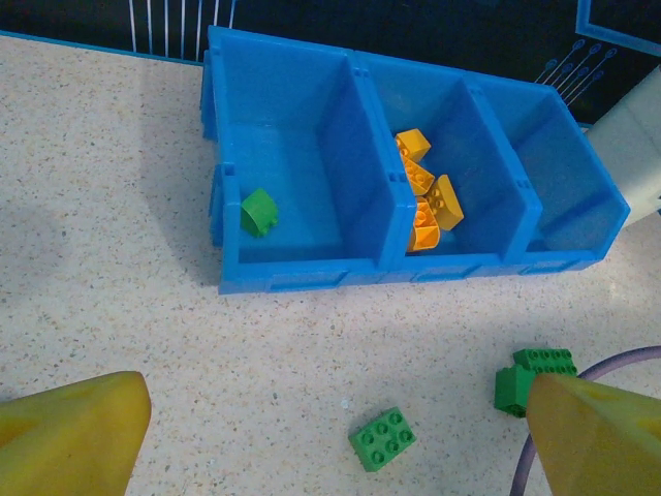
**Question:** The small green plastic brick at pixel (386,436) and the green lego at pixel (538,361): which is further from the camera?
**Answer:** green lego

